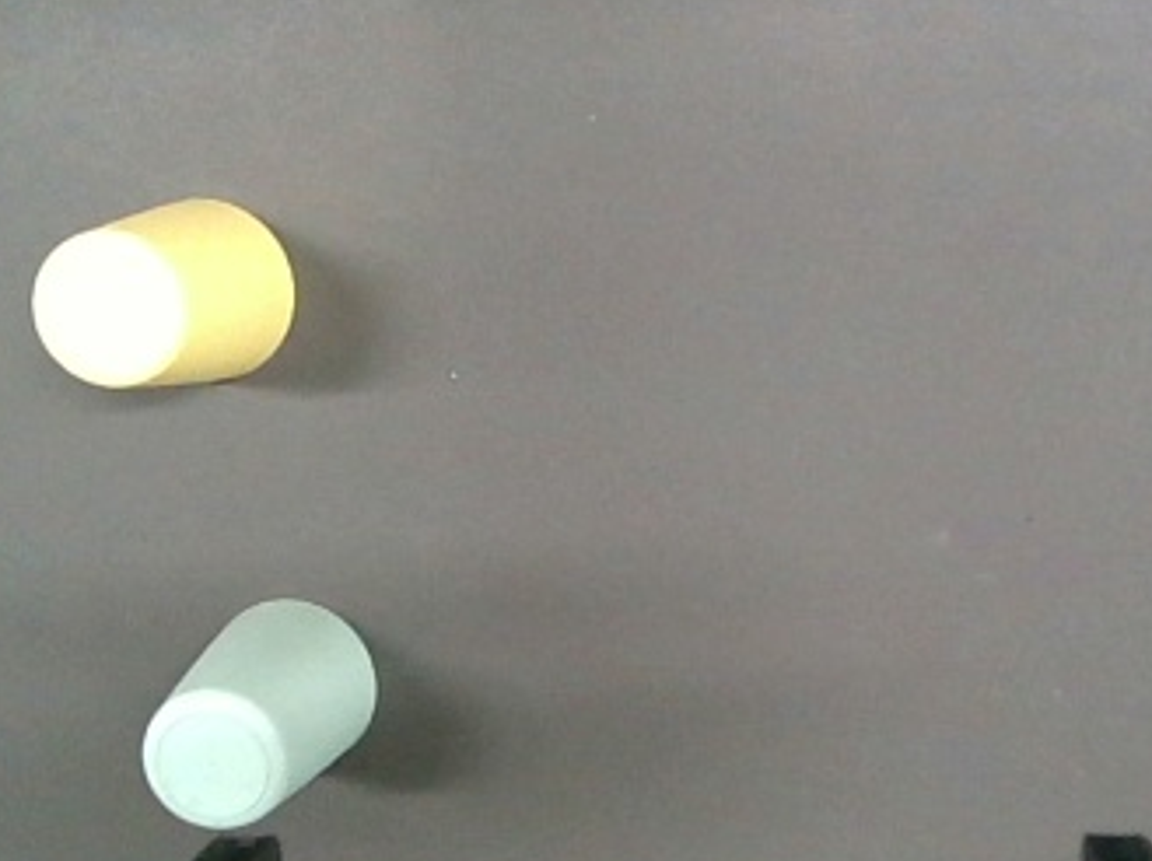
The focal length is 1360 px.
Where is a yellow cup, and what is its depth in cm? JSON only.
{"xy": [169, 295], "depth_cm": 48.4}
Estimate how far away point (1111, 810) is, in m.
0.60
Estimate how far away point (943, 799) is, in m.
0.60
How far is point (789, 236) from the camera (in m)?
0.56
